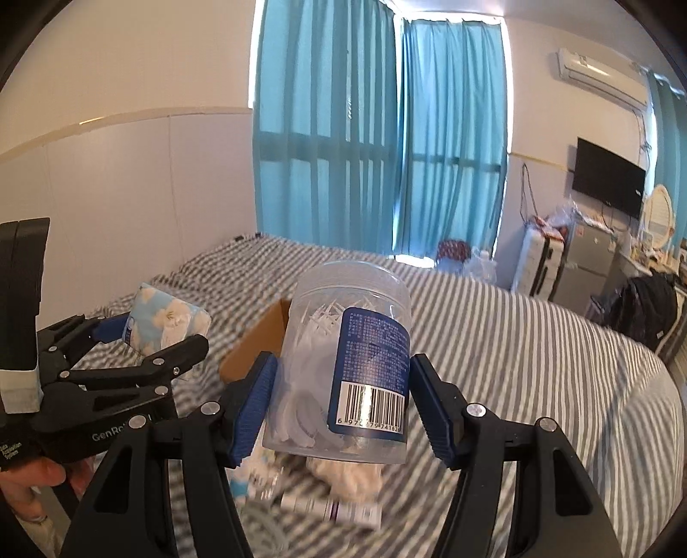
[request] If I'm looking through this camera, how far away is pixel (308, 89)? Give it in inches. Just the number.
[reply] 38.9
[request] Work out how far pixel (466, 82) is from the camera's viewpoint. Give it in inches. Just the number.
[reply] 60.2
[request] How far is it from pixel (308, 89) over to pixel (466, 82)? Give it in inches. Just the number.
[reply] 60.2
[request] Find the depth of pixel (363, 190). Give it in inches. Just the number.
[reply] 65.9
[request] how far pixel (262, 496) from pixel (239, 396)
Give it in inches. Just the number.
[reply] 10.6
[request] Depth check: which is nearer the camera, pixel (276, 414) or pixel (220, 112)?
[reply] pixel (276, 414)
